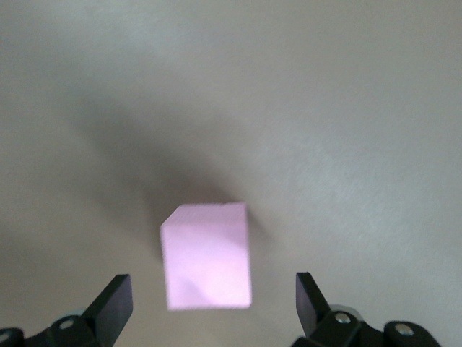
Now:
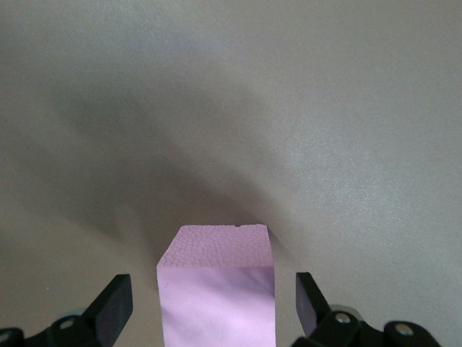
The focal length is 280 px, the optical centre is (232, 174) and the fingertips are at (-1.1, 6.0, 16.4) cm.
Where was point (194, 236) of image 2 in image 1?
[188, 212]
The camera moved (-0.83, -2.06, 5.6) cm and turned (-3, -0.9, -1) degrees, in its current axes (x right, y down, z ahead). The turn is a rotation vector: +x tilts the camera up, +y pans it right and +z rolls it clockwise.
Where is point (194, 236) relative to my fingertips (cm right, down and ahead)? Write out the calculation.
In image 1: (188, 212)
Lens distortion: small
Corrected for the turn = (188, 212) rotated by (3, 0.9, 1) degrees = (192, 196)
Disparity in y = 196 − 236 = -40 px
Pixels from centre = 196 − 174 = 22 px
Depth = (focal length × move down − pixels from centre × move ahead) ÷ disparity = (280 × (-2.06) − 22 × 5.6) ÷ (-40) = (-576.8 − 123.2) ÷ (-40) = -700 ÷ (-40) = 17.5 cm
Right of the camera = (x − centre x) × depth ÷ focal length = (194 − 232) × 17.5 ÷ 280 = -2.4 cm
Down from the camera = (y − centre y) × depth ÷ focal length = (236 − 174) × 17.5 ÷ 280 = 3.9 cm
From the fingertips = (right, down, depth) − fingertips = (-2.4, 3.9, 17.5) − (-1.1, 6.0, 16.4) = (-1.3, -2.1, 1.1) cm
Between the fingers? no
